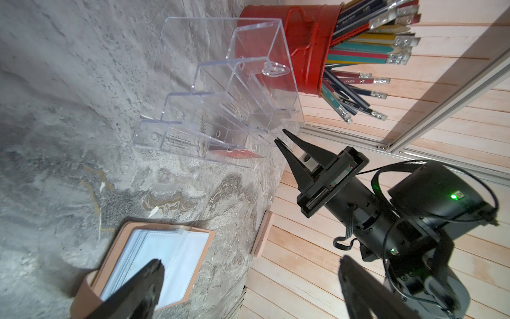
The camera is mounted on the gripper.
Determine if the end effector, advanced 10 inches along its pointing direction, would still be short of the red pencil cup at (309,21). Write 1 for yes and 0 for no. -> 0
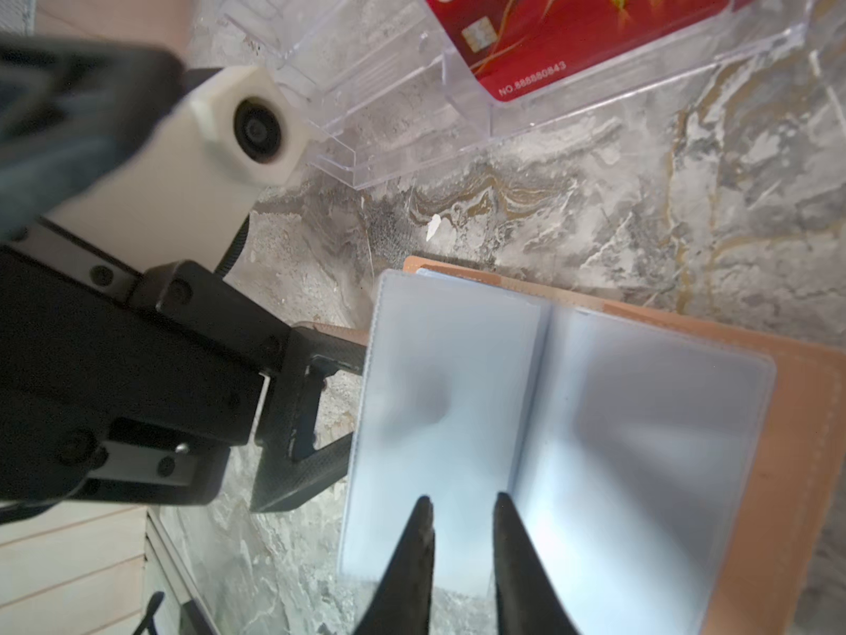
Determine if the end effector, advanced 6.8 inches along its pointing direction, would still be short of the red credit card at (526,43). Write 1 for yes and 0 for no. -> 0
